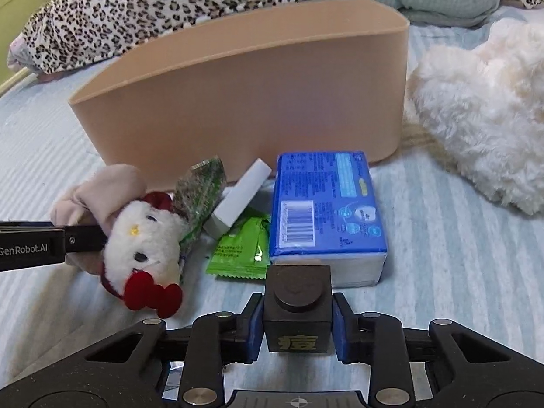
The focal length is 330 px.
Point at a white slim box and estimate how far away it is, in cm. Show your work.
Position in the image: (244, 195)
Edge pixels: (209, 235), (264, 162)
Size in pixels = √((264 − 209)² + (235 − 162)²) = 91 px
Real size ≈ 6.8 cm
Distance from the camera = focal length × real size / size in pixels = 330 × 6.8 / 91 = 24.7 cm
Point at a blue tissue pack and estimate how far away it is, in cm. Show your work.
Position in the image: (327, 204)
Edge pixels: (271, 219), (382, 219)
Size in pixels = 382 − 271 = 111 px
Real size ≈ 6.7 cm
Distance from the camera = focal length × real size / size in pixels = 330 × 6.7 / 111 = 19.9 cm
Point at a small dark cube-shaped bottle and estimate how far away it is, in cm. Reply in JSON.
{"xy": [298, 313], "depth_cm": 12.7}
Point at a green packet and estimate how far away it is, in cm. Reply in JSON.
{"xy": [244, 247], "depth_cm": 21.4}
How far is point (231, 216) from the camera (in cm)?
21.9
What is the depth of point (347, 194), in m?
0.21
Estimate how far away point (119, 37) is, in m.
0.65
